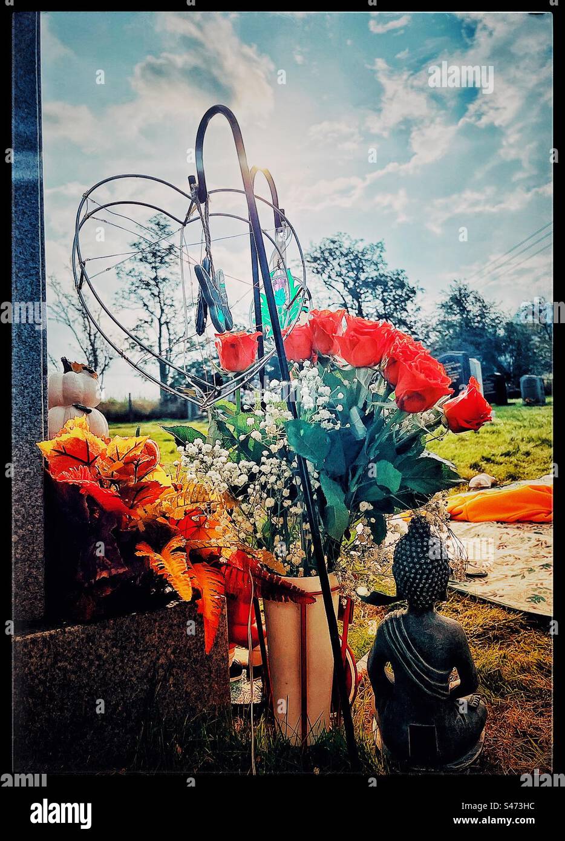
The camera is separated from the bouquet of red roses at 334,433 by 84.4 cm.
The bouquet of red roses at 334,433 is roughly 31.7 cm across.
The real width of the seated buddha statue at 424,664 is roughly 12.0 cm.
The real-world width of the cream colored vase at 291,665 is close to 7.6 cm.
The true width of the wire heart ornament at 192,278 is 28.2 cm.
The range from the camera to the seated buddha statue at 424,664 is 82.9 cm.
